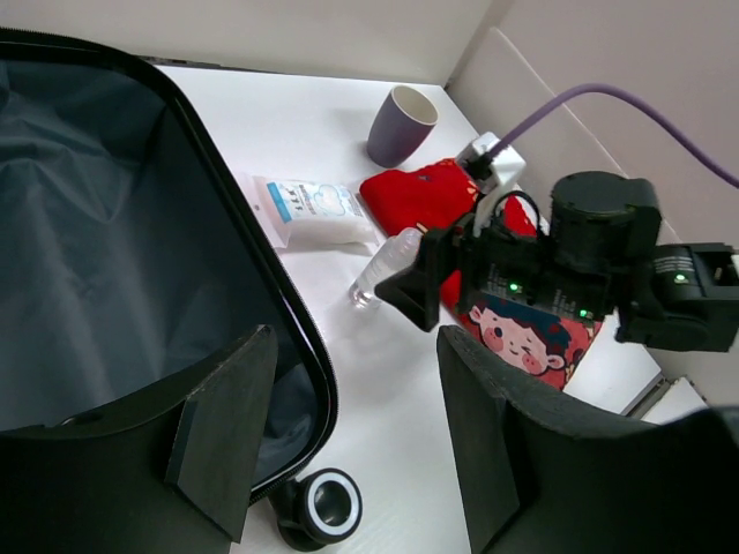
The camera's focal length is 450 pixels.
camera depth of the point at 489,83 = 93.2 centimeters
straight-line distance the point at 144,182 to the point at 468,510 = 46.0 centimeters
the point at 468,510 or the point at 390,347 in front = the point at 468,510
